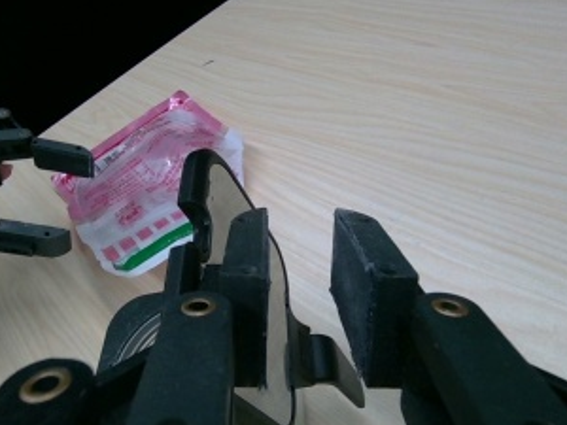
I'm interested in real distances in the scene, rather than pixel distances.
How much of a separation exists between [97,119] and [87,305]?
258mm

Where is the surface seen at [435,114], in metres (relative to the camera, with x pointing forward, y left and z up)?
(0.343, -0.124, 0.081)

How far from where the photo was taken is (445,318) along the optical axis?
69mm

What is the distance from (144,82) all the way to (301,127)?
243mm

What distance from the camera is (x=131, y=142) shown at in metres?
0.362

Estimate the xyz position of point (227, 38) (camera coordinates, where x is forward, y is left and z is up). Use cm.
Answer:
(52.5, 7.2, 22.3)

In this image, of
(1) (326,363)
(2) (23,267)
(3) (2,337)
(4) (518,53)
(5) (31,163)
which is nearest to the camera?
(1) (326,363)

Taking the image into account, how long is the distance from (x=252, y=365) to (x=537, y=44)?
41.5 centimetres

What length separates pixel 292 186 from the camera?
0.327 meters

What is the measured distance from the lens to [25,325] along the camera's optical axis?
0.298m

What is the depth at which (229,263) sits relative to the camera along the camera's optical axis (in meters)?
0.078

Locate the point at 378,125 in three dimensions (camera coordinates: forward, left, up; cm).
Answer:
(35.0, -8.0, 7.3)

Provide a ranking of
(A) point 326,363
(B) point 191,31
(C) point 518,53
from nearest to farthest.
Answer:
(A) point 326,363 < (C) point 518,53 < (B) point 191,31

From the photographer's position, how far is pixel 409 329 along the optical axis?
7.6cm

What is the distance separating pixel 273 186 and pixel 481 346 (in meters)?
0.276

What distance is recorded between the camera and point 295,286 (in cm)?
26.7

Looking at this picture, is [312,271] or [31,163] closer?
[312,271]

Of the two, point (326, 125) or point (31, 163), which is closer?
point (326, 125)

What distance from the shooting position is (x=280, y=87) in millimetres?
421

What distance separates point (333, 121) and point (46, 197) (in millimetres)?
289

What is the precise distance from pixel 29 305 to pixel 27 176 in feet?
0.591

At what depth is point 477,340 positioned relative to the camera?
0.063m

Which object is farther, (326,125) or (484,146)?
(326,125)
